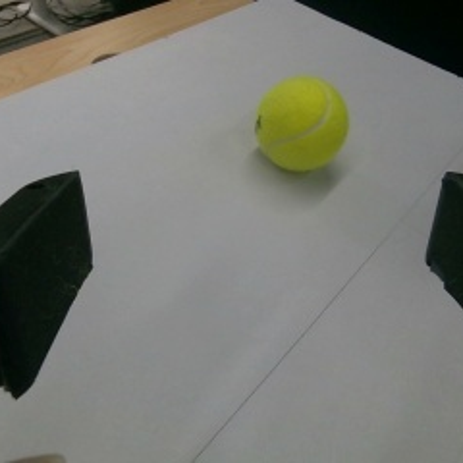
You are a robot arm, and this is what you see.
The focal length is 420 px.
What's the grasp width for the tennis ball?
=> Around 2.4 inches.
